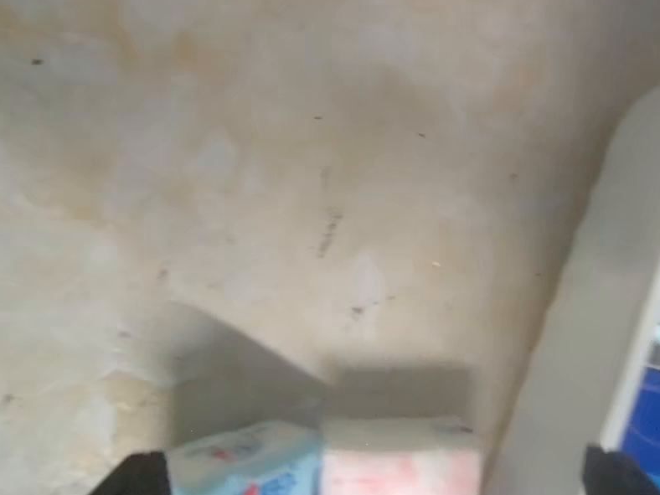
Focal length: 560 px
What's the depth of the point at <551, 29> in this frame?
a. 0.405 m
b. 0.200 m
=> b
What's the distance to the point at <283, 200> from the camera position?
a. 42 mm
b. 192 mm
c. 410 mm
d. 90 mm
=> b
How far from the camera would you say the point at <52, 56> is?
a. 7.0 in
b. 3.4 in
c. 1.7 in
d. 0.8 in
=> a
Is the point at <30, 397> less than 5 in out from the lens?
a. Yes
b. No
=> b
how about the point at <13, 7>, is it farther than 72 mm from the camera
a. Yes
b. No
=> a
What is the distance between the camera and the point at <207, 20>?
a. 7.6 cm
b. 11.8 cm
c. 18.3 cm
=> c
